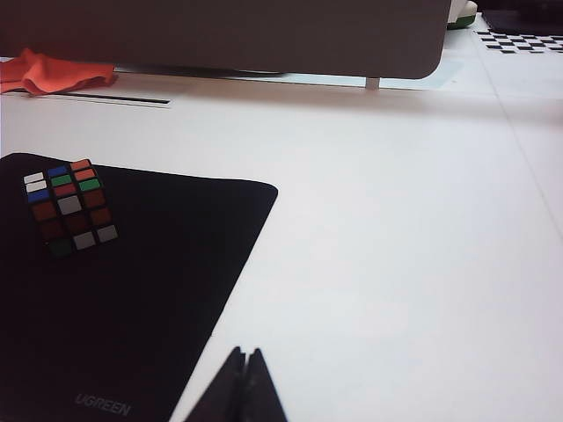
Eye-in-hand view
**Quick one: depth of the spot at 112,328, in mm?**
The camera is 289mm from the spot at 112,328.

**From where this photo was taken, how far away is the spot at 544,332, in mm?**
Looks like 283mm.

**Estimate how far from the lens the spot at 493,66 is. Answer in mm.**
791mm.

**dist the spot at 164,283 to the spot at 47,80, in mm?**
589mm or so.

